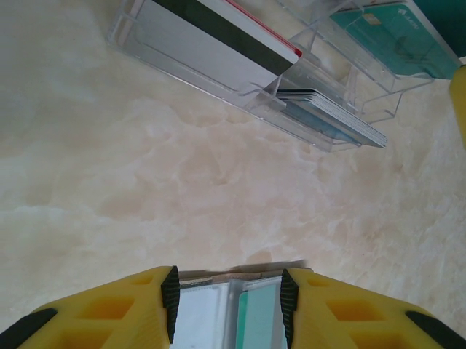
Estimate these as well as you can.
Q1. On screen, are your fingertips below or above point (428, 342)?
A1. above

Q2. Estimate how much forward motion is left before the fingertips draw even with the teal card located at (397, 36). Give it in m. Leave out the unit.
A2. 0.120

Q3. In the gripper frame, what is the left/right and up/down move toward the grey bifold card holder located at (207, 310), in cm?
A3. 1.5 left / 9.9 down

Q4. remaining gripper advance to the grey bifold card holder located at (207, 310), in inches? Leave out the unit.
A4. 2.7

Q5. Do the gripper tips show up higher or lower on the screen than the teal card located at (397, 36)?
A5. lower

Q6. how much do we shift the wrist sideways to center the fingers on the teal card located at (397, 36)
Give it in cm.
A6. 9.9 right

